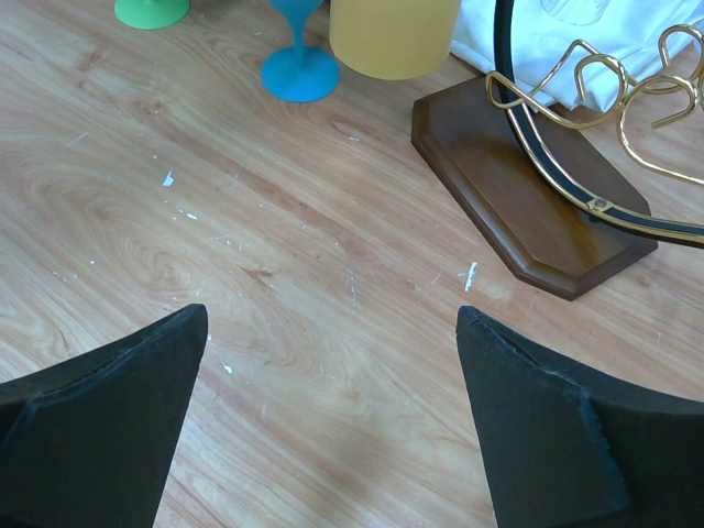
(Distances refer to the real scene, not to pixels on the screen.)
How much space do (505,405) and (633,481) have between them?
44mm

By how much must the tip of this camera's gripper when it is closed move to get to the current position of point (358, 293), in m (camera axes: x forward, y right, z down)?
(0.164, 0.013, 0.004)

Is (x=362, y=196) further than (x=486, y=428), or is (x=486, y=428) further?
(x=362, y=196)

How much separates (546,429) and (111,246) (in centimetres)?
32.4

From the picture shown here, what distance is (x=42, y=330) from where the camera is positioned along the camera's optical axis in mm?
290

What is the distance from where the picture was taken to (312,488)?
0.257 meters

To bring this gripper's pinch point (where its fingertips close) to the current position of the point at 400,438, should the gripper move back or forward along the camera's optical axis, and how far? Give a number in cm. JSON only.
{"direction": "forward", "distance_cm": 12.3}

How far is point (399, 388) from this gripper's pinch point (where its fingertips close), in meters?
0.156

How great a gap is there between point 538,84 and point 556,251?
0.137 m

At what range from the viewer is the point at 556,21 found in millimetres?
426

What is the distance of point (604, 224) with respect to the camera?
1.086 feet

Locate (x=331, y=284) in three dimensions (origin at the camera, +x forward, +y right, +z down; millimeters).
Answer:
(315, -13, 17)

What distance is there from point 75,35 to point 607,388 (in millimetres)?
524

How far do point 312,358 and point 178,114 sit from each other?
249mm

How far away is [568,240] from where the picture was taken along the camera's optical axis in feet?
1.062

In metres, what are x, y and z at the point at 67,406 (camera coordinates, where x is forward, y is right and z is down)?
(0.076, -0.050, 0.026)

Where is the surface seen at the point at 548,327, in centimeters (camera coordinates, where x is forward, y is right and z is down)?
(30.9, 14.5, 4.8)

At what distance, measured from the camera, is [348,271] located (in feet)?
1.052

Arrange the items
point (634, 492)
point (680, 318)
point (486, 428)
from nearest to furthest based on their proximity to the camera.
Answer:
point (634, 492) < point (486, 428) < point (680, 318)

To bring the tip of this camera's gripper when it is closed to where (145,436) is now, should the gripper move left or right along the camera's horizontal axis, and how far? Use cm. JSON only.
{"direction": "left", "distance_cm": 4.4}

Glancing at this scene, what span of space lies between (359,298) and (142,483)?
0.713 feet

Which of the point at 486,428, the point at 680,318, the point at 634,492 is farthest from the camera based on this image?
the point at 680,318

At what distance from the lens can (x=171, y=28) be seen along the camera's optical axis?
1.400 feet

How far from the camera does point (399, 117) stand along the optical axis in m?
0.389

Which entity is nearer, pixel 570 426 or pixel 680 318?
pixel 570 426

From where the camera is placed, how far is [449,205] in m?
0.350

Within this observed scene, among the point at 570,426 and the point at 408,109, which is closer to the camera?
the point at 570,426
